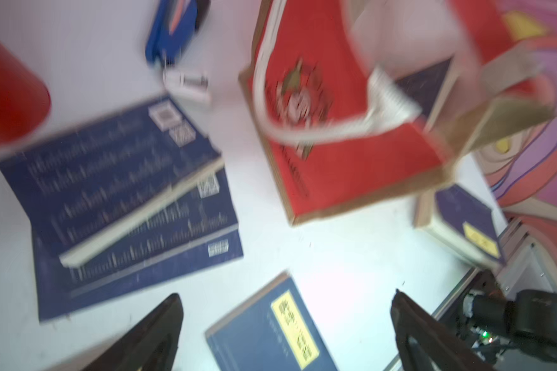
(1) What sign is the blue stapler's horizontal offset from centre if rightward counts as positive, negative or positive?
A) positive B) negative
Solution: B)
(2) Were the book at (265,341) and the blue stapler swapped, would the camera then see the book to the right or left of the blue stapler?
A) right B) left
Solution: B)
